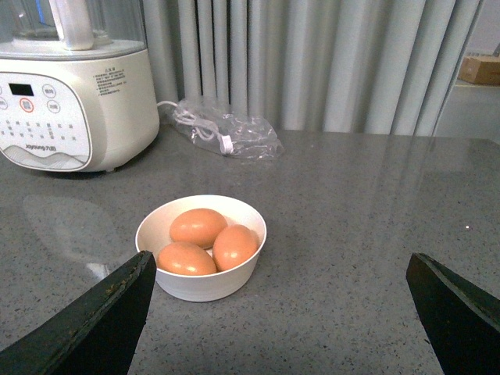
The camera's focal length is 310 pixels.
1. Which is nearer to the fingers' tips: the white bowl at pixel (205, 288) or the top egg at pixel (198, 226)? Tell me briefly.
Closest is the white bowl.
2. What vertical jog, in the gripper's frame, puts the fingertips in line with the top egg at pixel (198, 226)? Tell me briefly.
Go 11.2 cm down.
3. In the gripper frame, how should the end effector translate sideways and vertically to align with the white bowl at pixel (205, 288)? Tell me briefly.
Go 4.4 cm to the left and 12.4 cm down.
